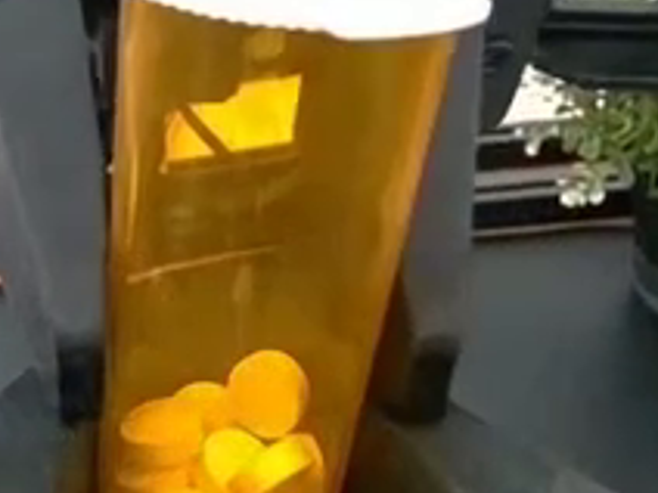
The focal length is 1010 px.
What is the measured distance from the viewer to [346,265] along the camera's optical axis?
82 mm

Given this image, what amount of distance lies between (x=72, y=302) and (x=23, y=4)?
0.032 m

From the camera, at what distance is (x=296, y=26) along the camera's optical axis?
70 millimetres

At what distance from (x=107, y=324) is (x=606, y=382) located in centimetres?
42.4

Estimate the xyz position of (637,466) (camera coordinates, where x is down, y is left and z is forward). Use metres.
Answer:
(0.090, -0.122, 0.448)

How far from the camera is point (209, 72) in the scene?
72 mm

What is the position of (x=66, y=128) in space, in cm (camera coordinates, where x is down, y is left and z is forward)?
(-1.1, 2.4, 9.0)

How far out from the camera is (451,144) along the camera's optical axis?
0.100m

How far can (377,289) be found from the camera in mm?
85

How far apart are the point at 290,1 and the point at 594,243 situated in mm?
511

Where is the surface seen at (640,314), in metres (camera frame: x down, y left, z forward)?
(0.032, -0.143, 0.519)

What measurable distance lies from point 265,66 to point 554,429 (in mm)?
412

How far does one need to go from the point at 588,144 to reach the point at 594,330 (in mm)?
112

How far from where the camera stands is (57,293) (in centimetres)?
8.4

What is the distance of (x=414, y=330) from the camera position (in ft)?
0.296

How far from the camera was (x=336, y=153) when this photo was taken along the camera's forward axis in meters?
0.076

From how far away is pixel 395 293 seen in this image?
0.092 m
